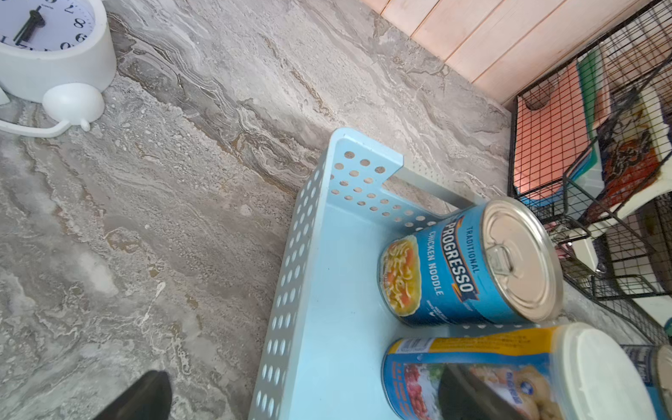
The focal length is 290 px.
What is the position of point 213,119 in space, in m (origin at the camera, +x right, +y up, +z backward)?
(-0.113, 0.078, -0.254)

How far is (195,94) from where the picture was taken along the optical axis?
25.3 cm

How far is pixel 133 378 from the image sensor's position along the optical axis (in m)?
0.166

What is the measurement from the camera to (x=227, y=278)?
0.702 ft

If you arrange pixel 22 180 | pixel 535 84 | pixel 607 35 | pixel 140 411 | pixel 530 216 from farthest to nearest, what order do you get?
pixel 535 84 > pixel 607 35 > pixel 530 216 > pixel 22 180 > pixel 140 411

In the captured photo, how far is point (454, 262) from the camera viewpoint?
0.213 meters

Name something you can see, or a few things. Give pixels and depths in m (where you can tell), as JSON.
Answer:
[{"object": "white alarm clock", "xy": [27, 28], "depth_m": 0.172}, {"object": "light blue basket", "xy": [289, 285]}, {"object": "silver-topped tin", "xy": [479, 263], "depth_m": 0.198}, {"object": "white-lidded can", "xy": [523, 387], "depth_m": 0.161}]

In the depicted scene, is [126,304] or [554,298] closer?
[126,304]

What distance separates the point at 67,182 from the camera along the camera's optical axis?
0.181 metres

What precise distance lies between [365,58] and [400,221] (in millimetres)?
229

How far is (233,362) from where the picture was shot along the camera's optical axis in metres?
0.197

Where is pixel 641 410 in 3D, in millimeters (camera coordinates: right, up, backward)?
(154, -95, -161)

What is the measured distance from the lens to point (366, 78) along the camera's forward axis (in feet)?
1.257

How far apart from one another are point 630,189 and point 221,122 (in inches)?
20.57

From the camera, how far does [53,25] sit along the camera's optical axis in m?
0.184

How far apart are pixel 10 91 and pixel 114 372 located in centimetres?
19.3

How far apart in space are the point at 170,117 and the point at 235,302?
0.514 ft

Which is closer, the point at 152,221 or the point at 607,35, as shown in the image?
the point at 152,221
